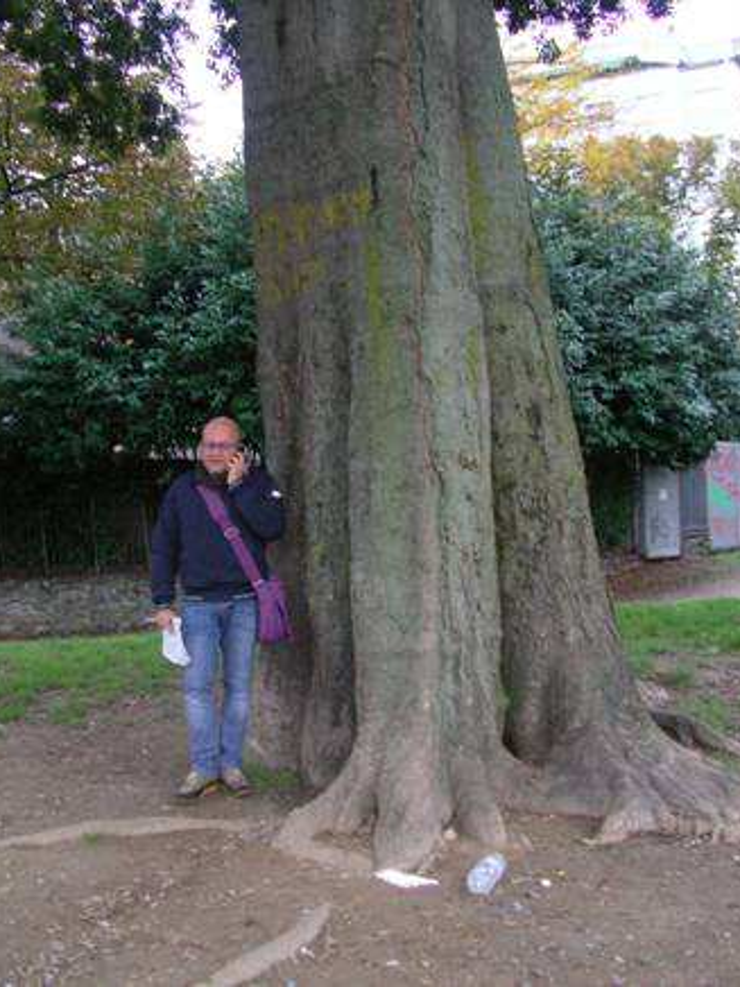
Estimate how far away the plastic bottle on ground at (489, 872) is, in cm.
390.8
